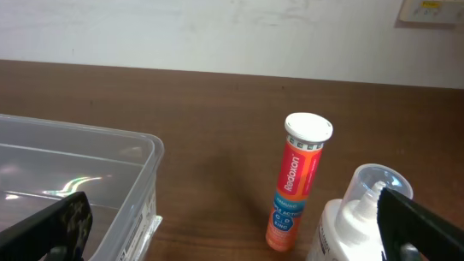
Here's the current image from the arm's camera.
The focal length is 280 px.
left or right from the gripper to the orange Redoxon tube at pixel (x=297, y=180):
Right
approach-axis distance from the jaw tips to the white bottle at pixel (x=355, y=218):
0.048 meters
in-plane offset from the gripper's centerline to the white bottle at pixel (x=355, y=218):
0.076 meters right, 0.055 meters down
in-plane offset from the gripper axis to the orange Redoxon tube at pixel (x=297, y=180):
0.056 meters right, 0.068 meters down
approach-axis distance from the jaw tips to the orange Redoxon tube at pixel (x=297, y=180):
0.097 meters
